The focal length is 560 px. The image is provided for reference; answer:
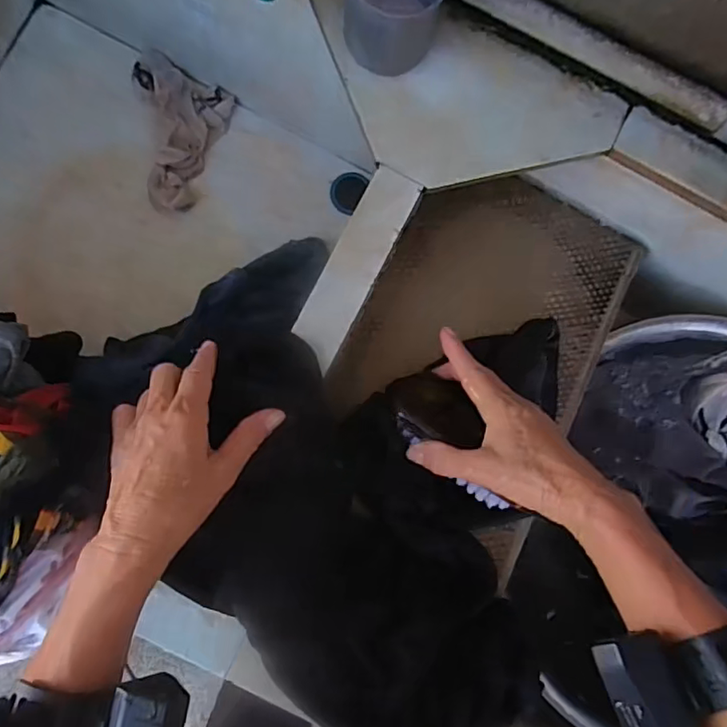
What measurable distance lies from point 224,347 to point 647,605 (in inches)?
12.46

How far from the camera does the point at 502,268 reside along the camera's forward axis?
0.519 metres

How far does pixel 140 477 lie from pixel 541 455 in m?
0.255

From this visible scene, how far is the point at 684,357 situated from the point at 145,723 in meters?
0.537

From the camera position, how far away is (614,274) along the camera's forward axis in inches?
21.42

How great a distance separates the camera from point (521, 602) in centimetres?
51.8

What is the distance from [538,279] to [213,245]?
1.114ft

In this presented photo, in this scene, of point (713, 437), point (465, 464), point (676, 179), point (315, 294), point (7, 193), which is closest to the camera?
point (465, 464)

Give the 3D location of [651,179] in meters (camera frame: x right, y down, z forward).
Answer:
(0.223, -0.140, 0.478)

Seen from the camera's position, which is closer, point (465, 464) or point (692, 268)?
point (465, 464)

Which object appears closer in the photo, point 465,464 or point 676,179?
point 465,464

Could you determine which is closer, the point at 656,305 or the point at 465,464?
the point at 465,464

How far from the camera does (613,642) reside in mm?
297

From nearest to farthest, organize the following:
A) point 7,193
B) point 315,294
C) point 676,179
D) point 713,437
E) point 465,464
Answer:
1. point 465,464
2. point 315,294
3. point 676,179
4. point 713,437
5. point 7,193

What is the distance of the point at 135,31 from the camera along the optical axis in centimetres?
62.3

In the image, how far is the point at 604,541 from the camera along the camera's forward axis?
0.345m

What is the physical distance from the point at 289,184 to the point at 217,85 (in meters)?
0.131

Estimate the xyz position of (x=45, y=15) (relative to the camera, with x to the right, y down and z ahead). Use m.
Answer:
(-0.348, -0.373, 0.629)

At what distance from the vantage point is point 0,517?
1.026 ft

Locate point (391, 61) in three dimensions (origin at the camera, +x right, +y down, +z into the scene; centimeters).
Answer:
(1.8, -21.4, 43.4)

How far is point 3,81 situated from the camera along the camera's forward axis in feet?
1.986

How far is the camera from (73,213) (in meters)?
0.604

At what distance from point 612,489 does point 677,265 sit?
13.03 inches
